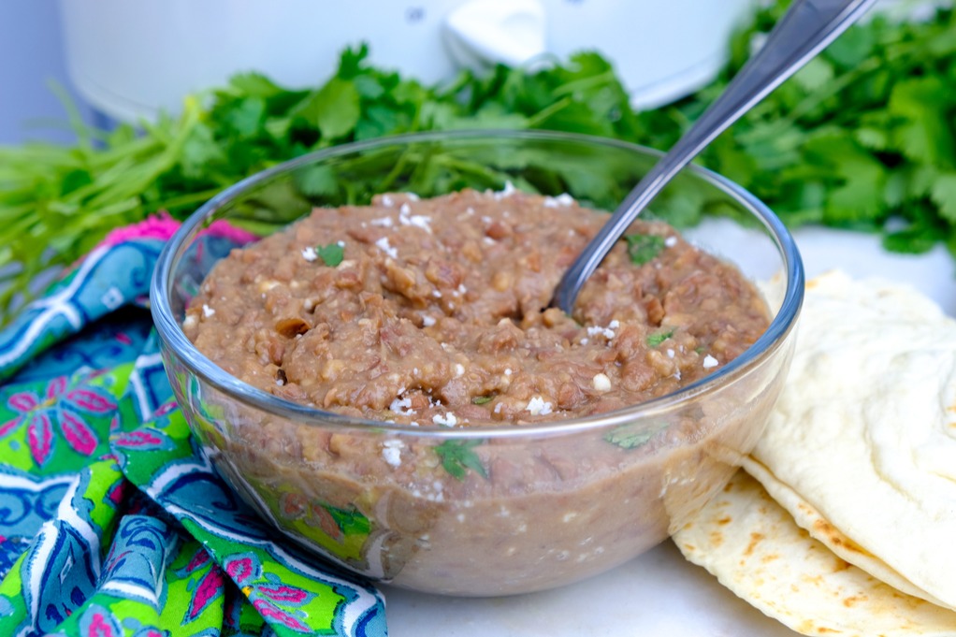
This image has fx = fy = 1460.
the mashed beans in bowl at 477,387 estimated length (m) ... 0.165
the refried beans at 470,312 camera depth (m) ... 0.439
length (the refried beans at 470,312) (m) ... 0.171
